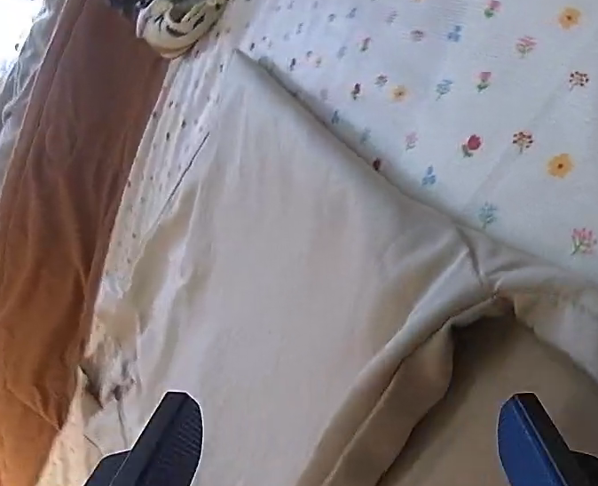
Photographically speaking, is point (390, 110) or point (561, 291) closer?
point (561, 291)

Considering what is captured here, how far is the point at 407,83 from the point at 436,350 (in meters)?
0.114

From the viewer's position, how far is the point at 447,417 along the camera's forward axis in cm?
13.7

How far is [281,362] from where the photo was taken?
19.7 cm

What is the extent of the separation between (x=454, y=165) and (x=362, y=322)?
0.060m

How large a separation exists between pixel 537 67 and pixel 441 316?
84 mm

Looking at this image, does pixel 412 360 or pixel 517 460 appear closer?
pixel 517 460

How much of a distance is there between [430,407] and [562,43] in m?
0.113

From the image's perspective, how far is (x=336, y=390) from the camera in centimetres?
16.1

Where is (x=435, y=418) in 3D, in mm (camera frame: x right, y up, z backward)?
(36, -47, -140)

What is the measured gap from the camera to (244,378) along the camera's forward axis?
8.53 inches

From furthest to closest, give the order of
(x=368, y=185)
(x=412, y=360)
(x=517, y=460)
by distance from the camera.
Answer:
(x=368, y=185)
(x=412, y=360)
(x=517, y=460)

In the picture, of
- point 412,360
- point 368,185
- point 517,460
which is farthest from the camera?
point 368,185

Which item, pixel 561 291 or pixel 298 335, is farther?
pixel 298 335

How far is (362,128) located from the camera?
8.67 inches

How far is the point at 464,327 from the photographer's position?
0.138m

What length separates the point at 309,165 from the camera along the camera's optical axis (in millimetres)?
216

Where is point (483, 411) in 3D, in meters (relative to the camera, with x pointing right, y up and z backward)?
(0.045, -0.042, -0.128)

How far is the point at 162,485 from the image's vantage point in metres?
0.087

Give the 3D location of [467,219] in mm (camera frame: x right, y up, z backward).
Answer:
(51, 7, -163)

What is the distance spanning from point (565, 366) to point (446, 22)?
138 mm

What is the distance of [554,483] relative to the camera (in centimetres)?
7.3

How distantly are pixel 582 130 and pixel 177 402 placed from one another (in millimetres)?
121
